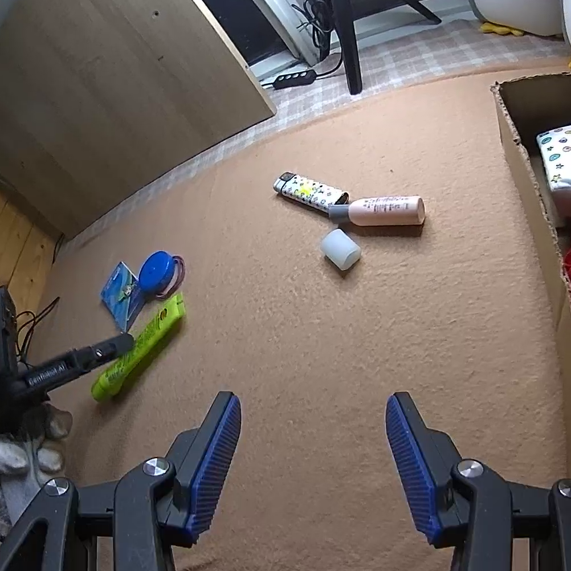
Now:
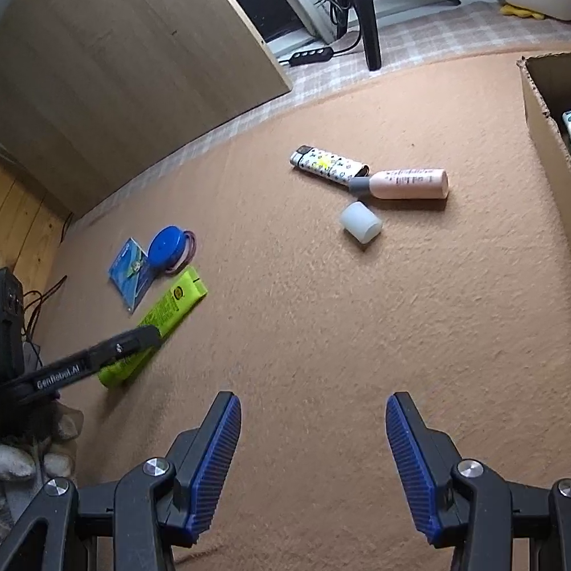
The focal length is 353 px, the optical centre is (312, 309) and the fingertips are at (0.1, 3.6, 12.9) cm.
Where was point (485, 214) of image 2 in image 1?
[460, 239]
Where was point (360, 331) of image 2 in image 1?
[340, 355]
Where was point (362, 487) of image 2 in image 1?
[344, 502]
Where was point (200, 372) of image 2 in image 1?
[190, 395]
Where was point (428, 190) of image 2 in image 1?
[404, 217]
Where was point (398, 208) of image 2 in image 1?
[376, 235]
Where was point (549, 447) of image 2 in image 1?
[522, 461]
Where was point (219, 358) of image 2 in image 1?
[207, 382]
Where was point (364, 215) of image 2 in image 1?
[344, 242]
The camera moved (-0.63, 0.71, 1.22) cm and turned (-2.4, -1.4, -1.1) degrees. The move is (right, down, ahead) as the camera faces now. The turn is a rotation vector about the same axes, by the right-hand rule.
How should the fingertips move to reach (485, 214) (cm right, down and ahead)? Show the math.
Match in image 1: (460, 239)
Lens distortion: too large to triangulate
Depth ≈ 20.4 cm
Right of the camera ≈ 11.3 cm
Down from the camera ≈ -6.2 cm
From the fingertips = (right, down, depth) - fingertips = (11.3, -6.2, 20.4) - (0.1, 3.6, 12.9) = (11.2, -9.8, 7.5) cm
Between the fingers? no
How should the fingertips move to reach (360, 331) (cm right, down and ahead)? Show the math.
Match in image 1: (340, 355)
Lens distortion: small
Corrected for the turn = (340, 355) rotated by (2.4, 1.4, 1.1) degrees = (348, 341)
Shift in x = 348 - 360 = -12 px
Pixels from centre = 348 - 312 = 36 px
Depth = (focal length · move right - pixels from centre · move ahead) / shift = (353 · (-0.63) - 36 · 1.22) / (-12) = (-222.39 - 43.92) / (-12) = -266.31 / (-12) = 22.2 cm
Right of the camera = (x - centre x) · depth / focal length = (360 - 312) · 22.2 / 353 = 3.0 cm
Down from the camera = (y - centre y) · depth / focal length = (331 - 309) · 22.2 / 353 = 1.4 cm
From the fingertips = (right, down, depth) - fingertips = (3.0, 1.4, 22.2) - (0.1, 3.6, 12.9) = (2.9, -2.2, 9.3) cm
Between the fingers? no
